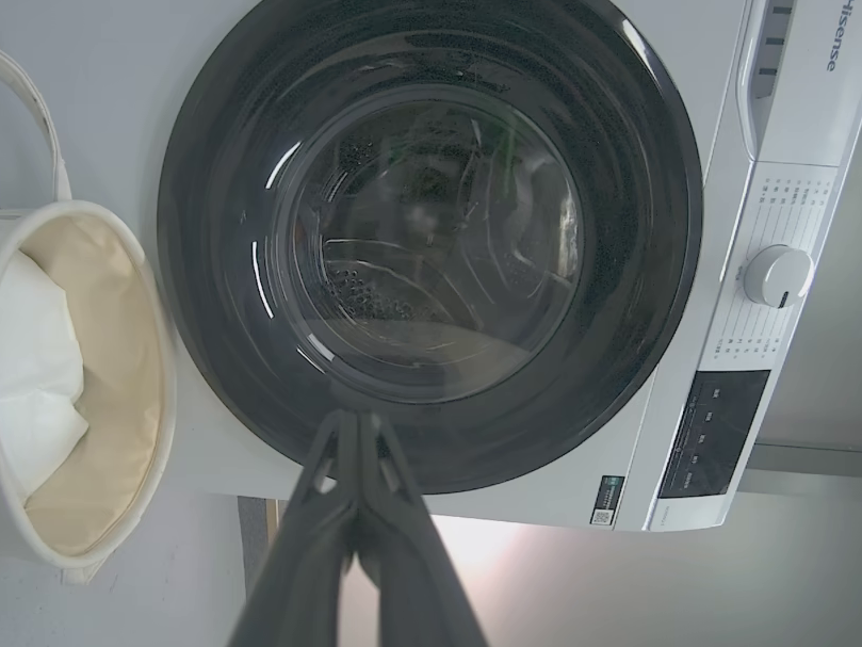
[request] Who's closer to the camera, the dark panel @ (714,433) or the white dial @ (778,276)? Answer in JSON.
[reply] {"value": "white dial"}
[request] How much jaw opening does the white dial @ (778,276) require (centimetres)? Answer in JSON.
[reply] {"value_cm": 5.0}
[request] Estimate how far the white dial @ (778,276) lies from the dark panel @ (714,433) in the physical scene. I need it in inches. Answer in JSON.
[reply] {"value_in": 6.5}
